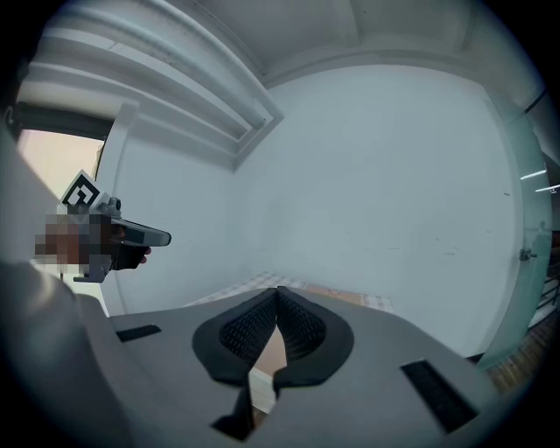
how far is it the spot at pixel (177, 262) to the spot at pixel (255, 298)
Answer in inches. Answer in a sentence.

Taking depth into account, the spot at pixel (177, 262) and the spot at pixel (255, 298) are 39.9 inches apart.

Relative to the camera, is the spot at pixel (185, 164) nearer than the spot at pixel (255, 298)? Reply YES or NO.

NO.

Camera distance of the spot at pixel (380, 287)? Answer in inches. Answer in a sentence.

Looking through the camera, the spot at pixel (380, 287) is about 24.4 inches away.

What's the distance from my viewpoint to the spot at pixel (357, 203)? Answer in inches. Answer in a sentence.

From where the picture was taken, the spot at pixel (357, 203) is about 28.3 inches away.

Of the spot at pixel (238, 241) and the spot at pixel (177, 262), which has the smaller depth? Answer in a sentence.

The nearer to the camera, of the spot at pixel (238, 241) and the spot at pixel (177, 262), is the spot at pixel (177, 262).

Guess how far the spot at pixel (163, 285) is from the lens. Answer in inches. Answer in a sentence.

Looking through the camera, the spot at pixel (163, 285) is about 26.4 inches away.

